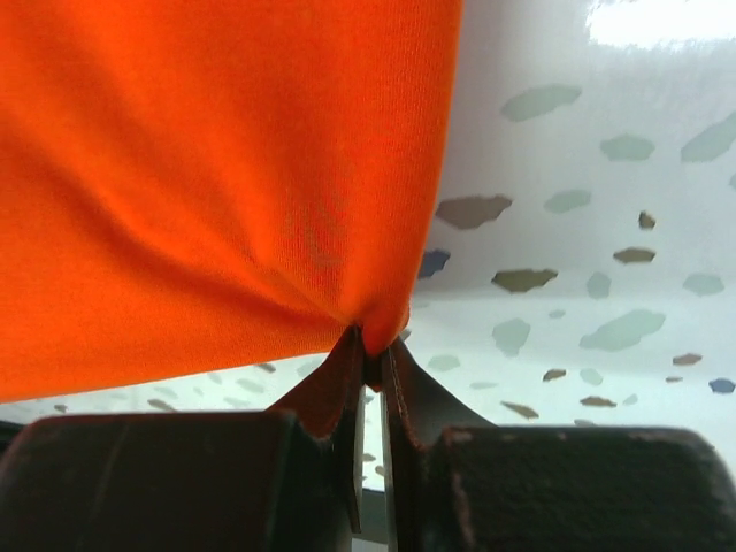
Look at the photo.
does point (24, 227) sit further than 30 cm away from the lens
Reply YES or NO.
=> NO
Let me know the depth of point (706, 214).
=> 11.3 cm
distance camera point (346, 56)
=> 9.3 cm
